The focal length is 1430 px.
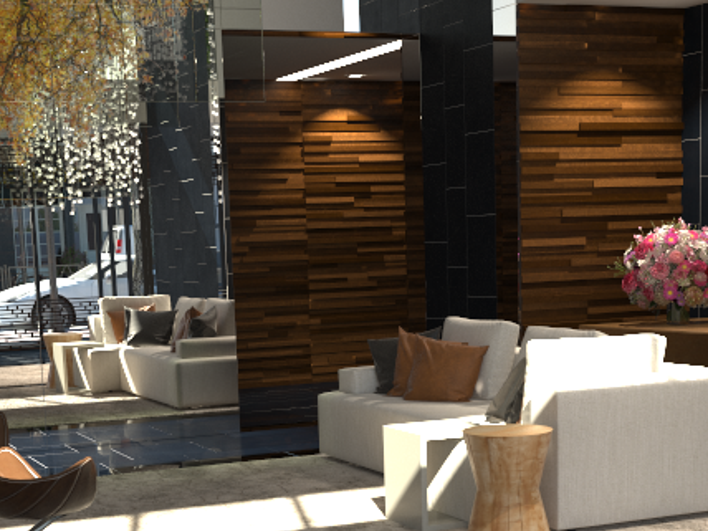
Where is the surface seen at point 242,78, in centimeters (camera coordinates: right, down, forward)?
(-71, -115, 929)

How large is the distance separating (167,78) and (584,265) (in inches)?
119

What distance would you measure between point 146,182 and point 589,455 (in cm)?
460

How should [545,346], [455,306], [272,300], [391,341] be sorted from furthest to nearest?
1. [272,300]
2. [455,306]
3. [391,341]
4. [545,346]

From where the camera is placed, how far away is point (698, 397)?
6.60 meters

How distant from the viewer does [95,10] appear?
8906 mm

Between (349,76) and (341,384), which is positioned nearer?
(341,384)

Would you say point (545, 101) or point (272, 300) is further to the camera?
point (272, 300)

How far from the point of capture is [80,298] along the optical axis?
32.1 feet

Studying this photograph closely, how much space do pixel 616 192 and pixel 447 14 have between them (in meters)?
1.76

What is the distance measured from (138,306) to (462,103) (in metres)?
2.66

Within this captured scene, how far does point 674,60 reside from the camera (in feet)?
33.0

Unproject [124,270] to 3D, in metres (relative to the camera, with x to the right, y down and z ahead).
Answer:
(-1.58, 0.04, 9.91)

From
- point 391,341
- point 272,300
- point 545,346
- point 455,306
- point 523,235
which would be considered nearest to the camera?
point 545,346

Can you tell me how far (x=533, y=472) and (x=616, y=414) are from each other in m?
0.58

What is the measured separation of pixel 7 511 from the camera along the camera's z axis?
18.4ft

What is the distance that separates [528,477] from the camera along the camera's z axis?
6.05 meters

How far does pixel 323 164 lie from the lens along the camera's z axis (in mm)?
13700

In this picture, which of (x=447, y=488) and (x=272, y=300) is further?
(x=272, y=300)

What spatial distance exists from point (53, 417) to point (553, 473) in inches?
176

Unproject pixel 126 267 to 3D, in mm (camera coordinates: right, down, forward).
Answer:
(-1566, 22, 9916)

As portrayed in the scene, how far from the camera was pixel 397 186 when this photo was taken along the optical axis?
14.0 m

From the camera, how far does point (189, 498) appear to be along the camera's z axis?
7584mm
